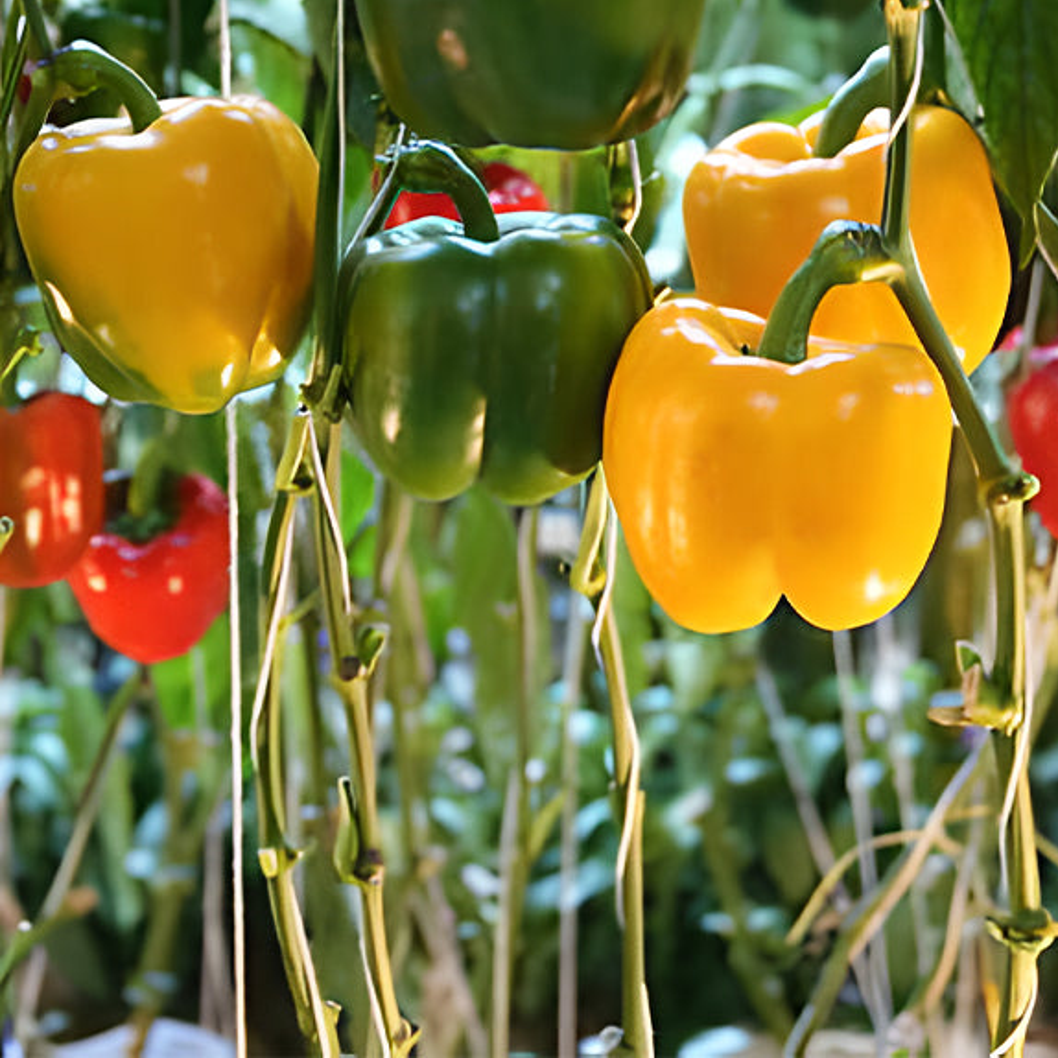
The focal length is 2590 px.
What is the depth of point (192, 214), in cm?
69.7
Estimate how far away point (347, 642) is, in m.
0.718
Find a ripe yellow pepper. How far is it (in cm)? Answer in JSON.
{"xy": [771, 469], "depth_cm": 66.0}
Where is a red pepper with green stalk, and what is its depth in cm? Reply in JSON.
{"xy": [159, 572], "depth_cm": 102.1}
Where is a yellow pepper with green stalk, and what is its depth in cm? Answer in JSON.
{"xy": [172, 238], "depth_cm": 69.7}
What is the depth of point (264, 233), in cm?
70.8
